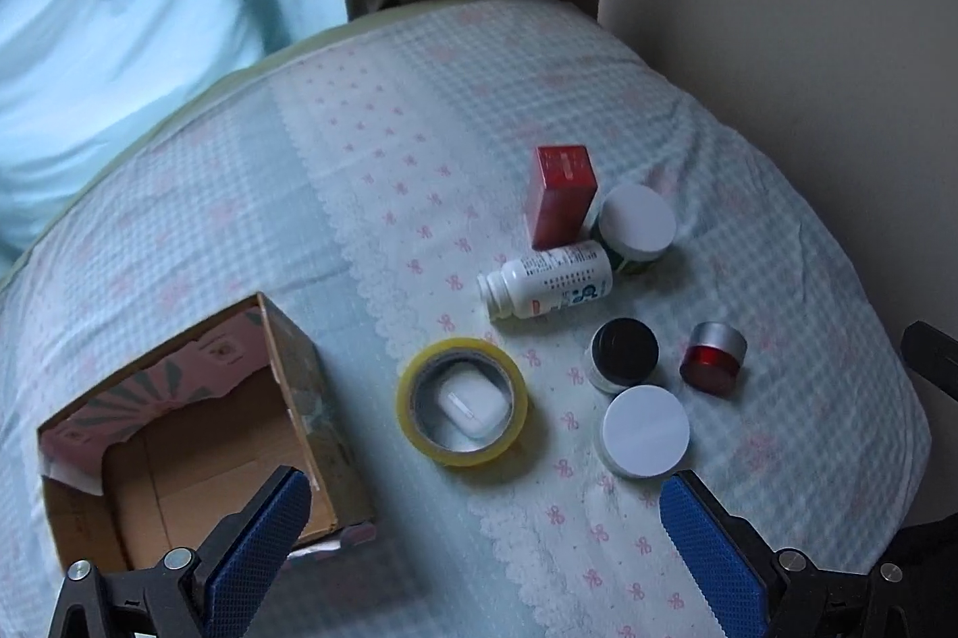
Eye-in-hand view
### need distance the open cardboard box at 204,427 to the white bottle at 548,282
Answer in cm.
Roughly 34 cm in a straight line.

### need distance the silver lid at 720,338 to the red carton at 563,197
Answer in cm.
Roughly 17 cm in a straight line.

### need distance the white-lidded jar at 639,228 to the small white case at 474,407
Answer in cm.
Roughly 21 cm in a straight line.

